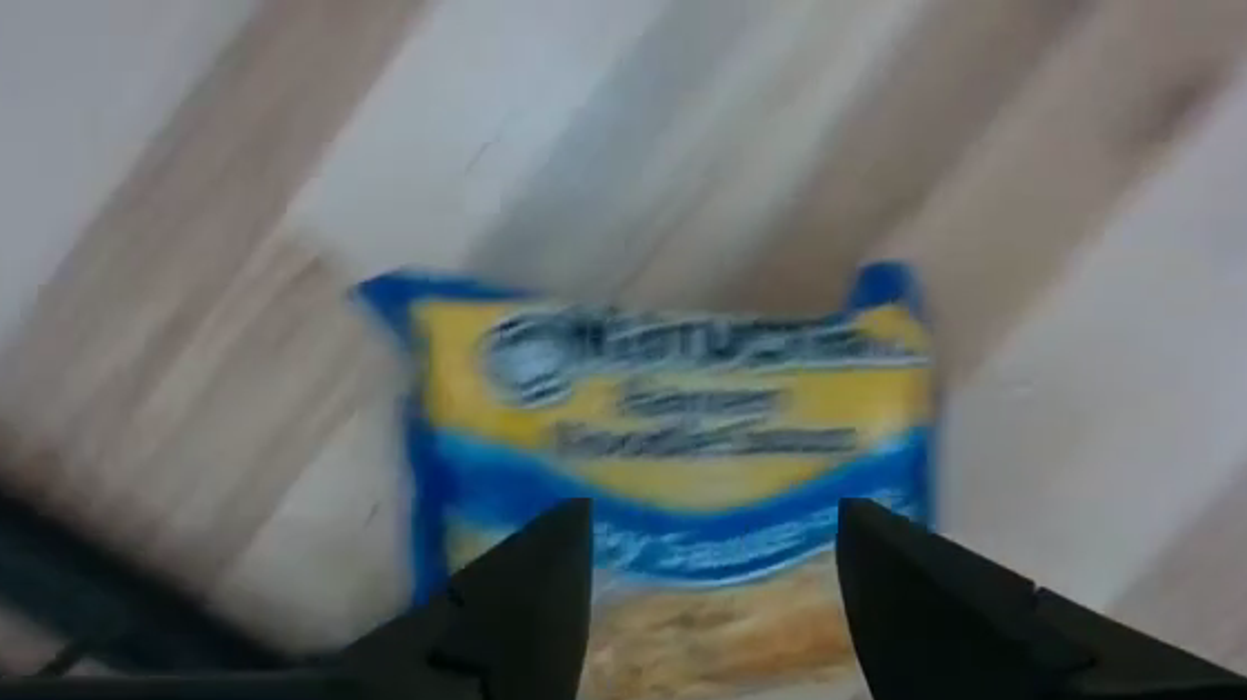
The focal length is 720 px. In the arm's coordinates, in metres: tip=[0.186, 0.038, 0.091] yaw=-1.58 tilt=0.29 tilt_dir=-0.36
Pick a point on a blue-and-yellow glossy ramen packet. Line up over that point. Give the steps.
Blue-and-yellow glossy ramen packet: at (665, 481)
Where the gripper would land: (671, 475)
Error right in the image ≈ -0.001 m
Error up in the image ≈ -0.001 m
Image right, in the arm's axes = (cos(yaw), sin(yaw)) = (cos(-1.58), sin(-1.58)) = (-0.009, -1.000)
Image up, in the arm's axes = (-sin(yaw), cos(yaw)) = (1.000, -0.009)
Move = error right * image right + error up * image up = -0.001 * (-0.009, -1.000) + (-0.001) * (1.000, -0.009) = (-0.001, 0.001) m
Goal = tip + move = (0.186, 0.038) + (-0.001, 0.001) = (0.185, 0.039) m
Distance to move = sqrt((-0.001)^2 + 0.001^2) = 0.001 m
Lined up before the move (within 0.02 m)? 0.001 < 0.02, so yes
